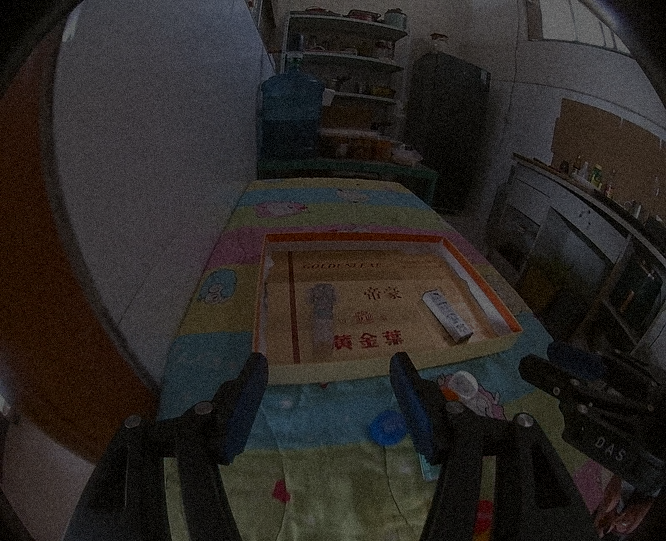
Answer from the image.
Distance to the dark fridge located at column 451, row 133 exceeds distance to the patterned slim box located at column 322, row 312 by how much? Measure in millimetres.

1388mm.

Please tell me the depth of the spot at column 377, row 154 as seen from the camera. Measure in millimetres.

1035mm.

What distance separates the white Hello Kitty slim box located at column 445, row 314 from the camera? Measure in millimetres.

280mm.

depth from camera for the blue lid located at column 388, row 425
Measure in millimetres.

178mm.

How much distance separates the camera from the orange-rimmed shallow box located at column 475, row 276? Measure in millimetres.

330mm.

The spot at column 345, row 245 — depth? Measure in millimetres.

390mm.

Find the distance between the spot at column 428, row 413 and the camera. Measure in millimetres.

72mm.

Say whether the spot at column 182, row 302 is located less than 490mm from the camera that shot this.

Yes.

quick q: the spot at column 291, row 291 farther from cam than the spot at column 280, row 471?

Yes.

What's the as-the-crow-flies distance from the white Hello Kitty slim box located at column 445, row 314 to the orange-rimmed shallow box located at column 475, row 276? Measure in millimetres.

103mm.

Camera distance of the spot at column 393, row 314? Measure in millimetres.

291mm.

